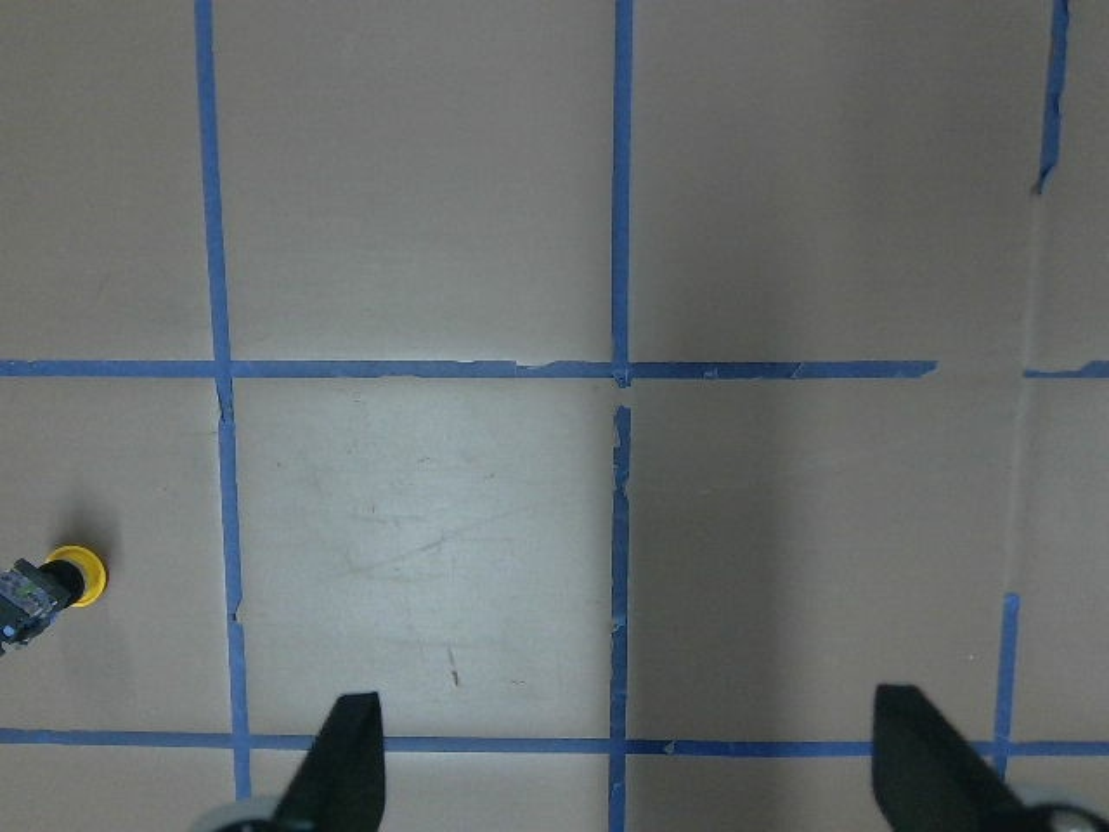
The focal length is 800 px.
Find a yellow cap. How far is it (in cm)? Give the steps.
Pixel: (78, 555)
Edge pixels: (67, 547), (96, 600)
Size in the image = sqrt((96 - 67)^2 + (600 - 547)^2) = 60 px
True size ≈ 3.7 cm
Distance from the camera = focal length * true size / size in the image = 800 * 3.7 / 60 = 49.3 cm
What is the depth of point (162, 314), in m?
0.482
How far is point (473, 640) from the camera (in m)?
0.505
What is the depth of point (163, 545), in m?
0.501
